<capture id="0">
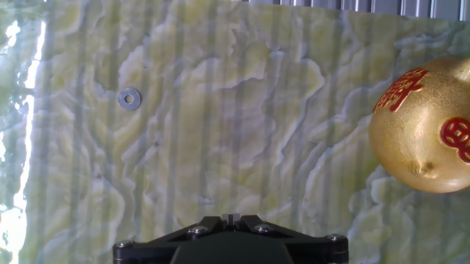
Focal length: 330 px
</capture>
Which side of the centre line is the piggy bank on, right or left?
Right

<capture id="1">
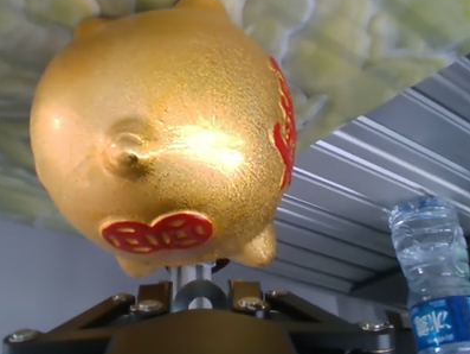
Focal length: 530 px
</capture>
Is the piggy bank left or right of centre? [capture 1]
Left

